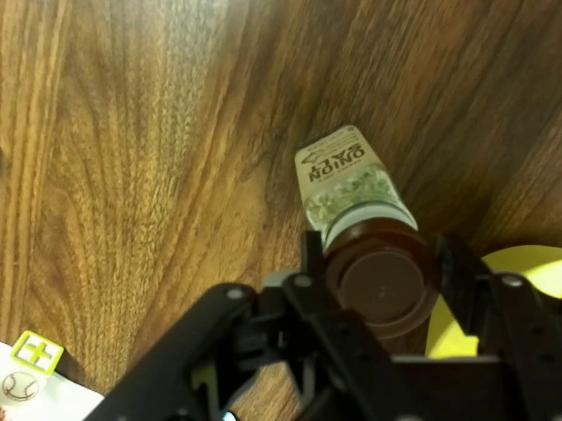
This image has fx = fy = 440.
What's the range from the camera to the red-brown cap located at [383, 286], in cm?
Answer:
15.9
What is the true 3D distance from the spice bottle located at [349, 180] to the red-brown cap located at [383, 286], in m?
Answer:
0.058
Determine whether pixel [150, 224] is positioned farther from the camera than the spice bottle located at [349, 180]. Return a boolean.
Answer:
true
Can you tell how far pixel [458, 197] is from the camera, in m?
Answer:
0.290
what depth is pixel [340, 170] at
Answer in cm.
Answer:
21.3
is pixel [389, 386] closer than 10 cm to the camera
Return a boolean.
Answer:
true
